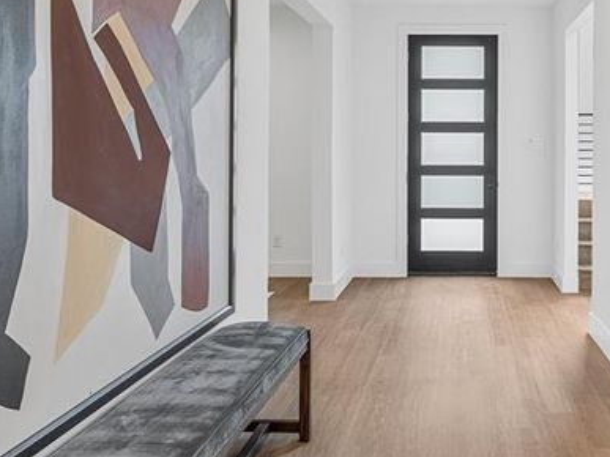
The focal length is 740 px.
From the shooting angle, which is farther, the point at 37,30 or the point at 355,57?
the point at 355,57

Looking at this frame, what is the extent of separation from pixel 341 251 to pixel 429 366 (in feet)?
7.73

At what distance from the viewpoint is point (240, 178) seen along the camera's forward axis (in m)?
3.47

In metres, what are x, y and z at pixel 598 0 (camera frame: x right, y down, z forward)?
(1.85, -1.44, 4.35)

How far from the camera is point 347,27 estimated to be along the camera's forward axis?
661 cm

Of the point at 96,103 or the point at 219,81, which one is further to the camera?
the point at 219,81

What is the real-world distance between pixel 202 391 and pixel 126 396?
21 cm

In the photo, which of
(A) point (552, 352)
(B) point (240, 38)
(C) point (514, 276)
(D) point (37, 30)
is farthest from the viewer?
(C) point (514, 276)

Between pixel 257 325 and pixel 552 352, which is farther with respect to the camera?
pixel 552 352

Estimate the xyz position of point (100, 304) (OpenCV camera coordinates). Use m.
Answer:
(-0.54, 0.20, 2.24)

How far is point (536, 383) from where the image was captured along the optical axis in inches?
151

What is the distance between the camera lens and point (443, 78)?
6.92 m

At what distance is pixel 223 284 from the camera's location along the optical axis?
3.25 m

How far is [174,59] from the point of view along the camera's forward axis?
263 centimetres

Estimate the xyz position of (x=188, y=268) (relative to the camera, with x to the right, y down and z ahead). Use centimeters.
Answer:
(-40, 14, 286)

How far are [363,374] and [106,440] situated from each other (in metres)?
2.27

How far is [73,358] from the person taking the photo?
211cm

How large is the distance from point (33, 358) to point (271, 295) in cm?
452

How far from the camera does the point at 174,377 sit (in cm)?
250

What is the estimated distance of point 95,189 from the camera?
217 centimetres

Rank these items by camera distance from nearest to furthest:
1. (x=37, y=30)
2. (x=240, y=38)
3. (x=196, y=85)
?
(x=37, y=30) < (x=196, y=85) < (x=240, y=38)

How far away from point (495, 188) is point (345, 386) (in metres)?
3.54

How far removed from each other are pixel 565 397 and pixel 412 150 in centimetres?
377
